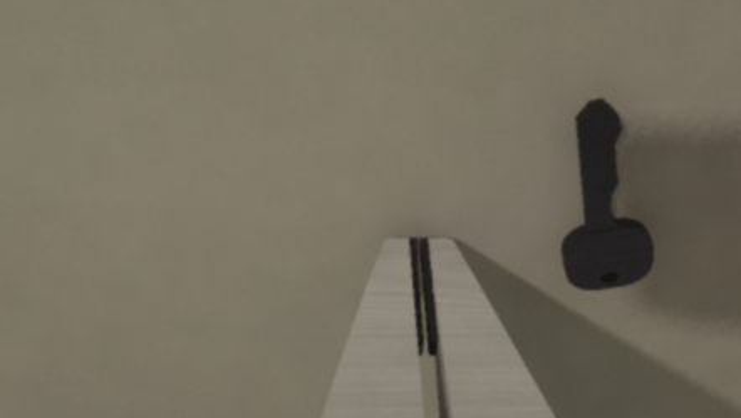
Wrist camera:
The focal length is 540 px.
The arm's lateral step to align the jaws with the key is 4.0 cm to the right.
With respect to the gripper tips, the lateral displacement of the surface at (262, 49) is 2.9 cm to the left.
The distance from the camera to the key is 11.8 cm.
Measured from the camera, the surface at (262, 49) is 9.7 cm away.
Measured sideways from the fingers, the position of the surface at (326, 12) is 1.7 cm to the left.
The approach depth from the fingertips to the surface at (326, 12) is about 0.5 cm.
